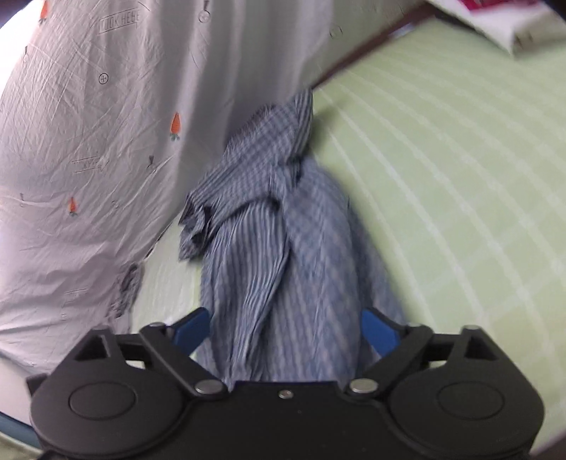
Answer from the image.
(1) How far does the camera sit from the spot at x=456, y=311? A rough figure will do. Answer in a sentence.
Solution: Looking through the camera, the spot at x=456, y=311 is about 0.15m away.
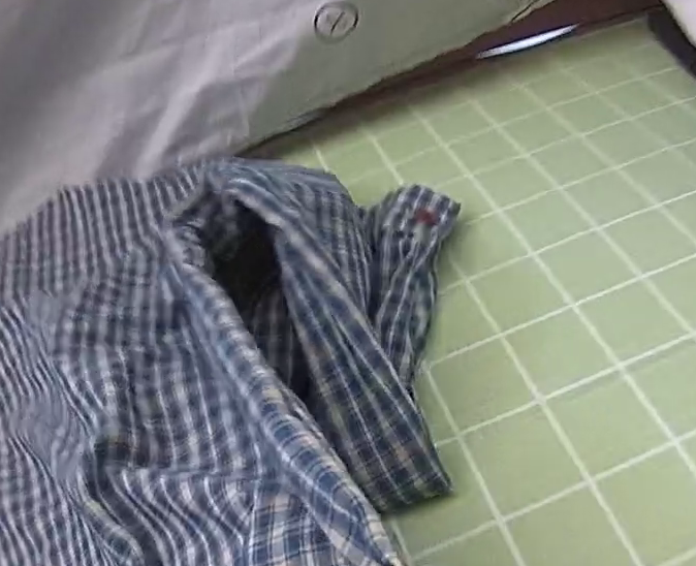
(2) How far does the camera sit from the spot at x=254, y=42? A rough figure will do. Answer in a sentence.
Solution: Looking through the camera, the spot at x=254, y=42 is about 0.50m away.
